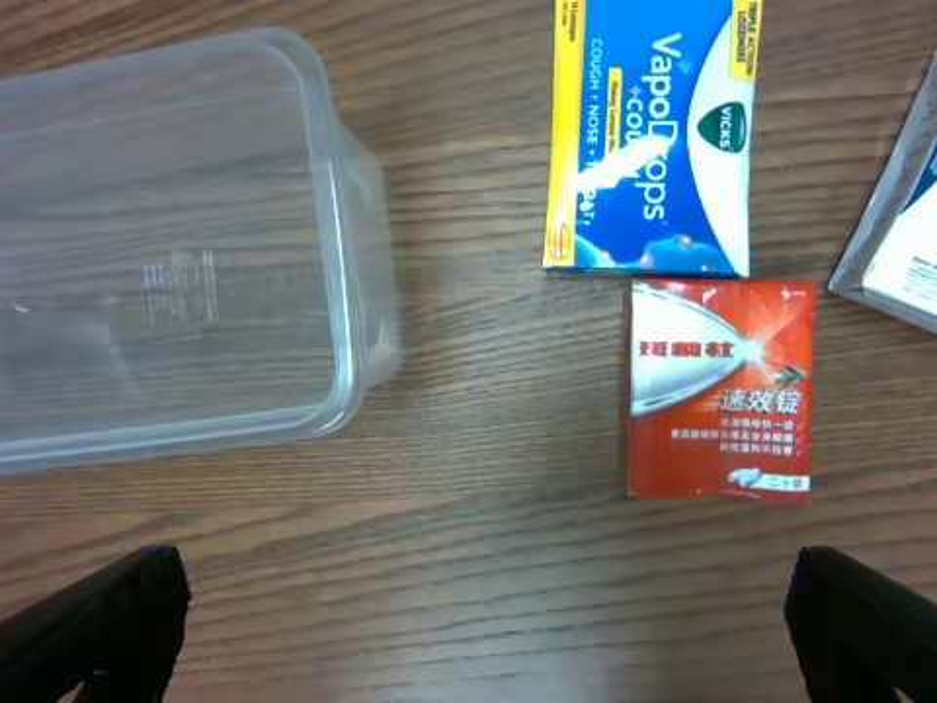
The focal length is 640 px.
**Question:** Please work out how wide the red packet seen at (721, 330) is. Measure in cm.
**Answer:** It measures about 6.9 cm.

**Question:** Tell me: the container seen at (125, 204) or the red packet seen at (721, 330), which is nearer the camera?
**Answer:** The nearer one is the red packet.

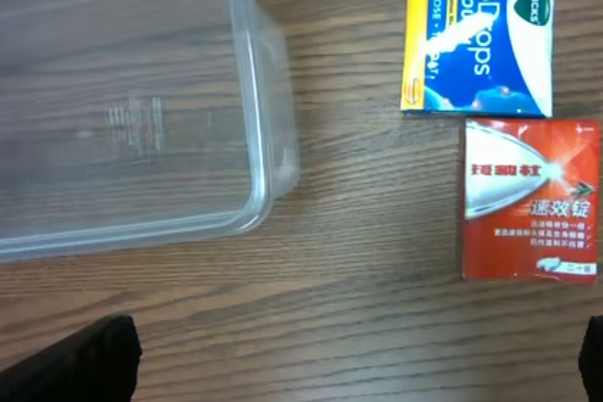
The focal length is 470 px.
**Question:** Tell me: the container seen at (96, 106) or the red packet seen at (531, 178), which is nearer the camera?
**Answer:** The nearer one is the red packet.

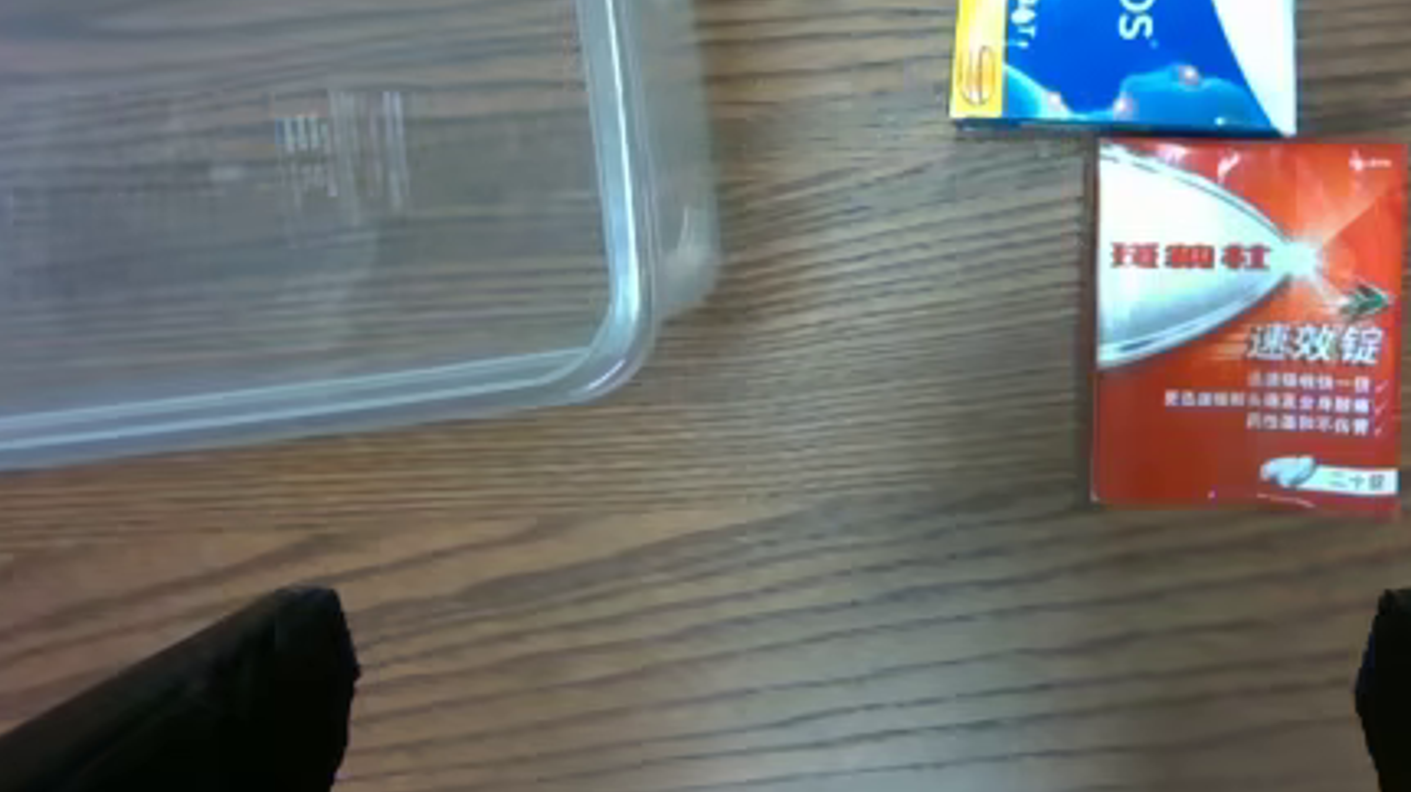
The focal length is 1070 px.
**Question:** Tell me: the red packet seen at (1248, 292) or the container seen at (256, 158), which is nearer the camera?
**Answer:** The nearer one is the red packet.

